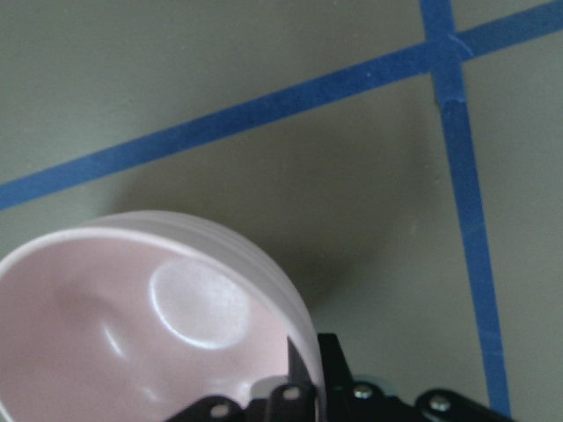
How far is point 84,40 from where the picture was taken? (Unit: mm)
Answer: 145 millimeters
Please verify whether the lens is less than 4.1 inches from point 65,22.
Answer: no
